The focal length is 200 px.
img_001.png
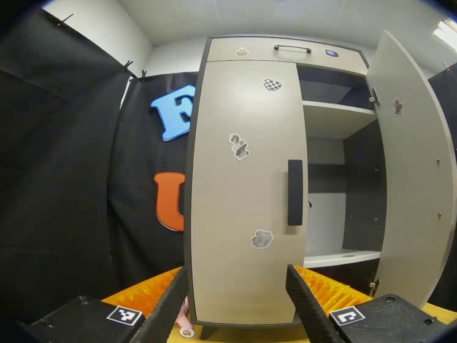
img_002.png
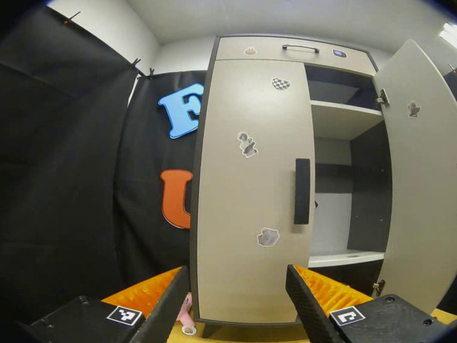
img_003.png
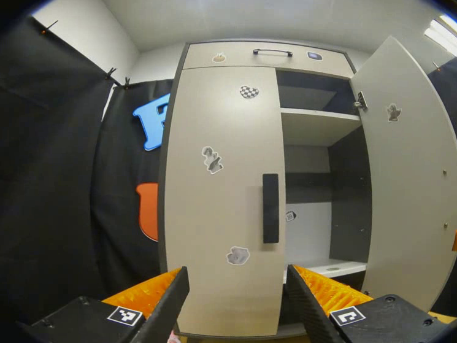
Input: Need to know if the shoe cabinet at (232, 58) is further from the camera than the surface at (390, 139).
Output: Yes
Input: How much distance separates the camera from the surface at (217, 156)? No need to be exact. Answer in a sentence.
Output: It's about 37cm away.
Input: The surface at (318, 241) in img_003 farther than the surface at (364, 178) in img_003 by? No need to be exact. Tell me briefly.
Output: Roughly 17cm.
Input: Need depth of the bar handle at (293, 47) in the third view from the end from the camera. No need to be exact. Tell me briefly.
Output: Around 44cm.
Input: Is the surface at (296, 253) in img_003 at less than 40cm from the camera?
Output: No
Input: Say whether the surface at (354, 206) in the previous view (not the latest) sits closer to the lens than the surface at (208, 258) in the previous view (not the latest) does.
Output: No
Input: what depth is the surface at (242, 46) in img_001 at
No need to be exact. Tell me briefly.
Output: Approximately 45cm.
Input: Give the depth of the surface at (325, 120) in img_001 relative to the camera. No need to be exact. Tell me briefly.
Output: 47cm from the camera.
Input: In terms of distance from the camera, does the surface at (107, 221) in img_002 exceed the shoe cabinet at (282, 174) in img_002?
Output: Yes
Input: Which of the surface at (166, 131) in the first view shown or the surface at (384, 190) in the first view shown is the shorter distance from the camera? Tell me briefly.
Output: Closer: the surface at (384, 190) in the first view shown
